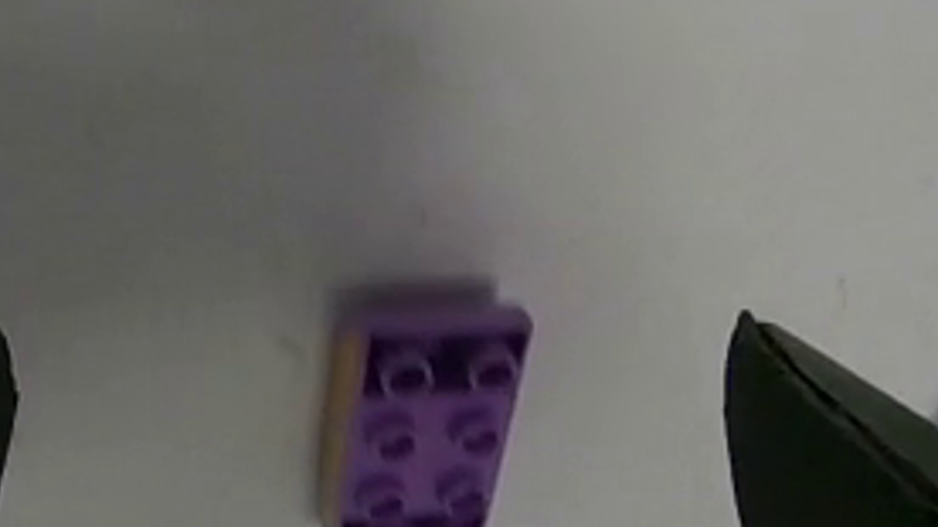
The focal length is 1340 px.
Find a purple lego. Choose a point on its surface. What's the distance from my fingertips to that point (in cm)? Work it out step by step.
Where the fingertips would meet: at (366, 342), depth ~ 14.9 cm
Purple lego: at (426, 368), depth ~ 23.8 cm
Ahead = object depth - fingertip depth = 23.8 - 14.9 = 8.9 cm
Right of the fingertips ~ 0.7 cm
Down from the fingertips ~ 1.5 cm
Distance = sqrt(ahead**2 + right**2 + down**2) = sqrt(8.9**2 + 0.7**2 + 1.5**2) = 9.1 cm
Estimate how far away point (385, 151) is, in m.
0.235
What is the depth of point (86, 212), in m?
0.228
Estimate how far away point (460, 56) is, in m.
0.228
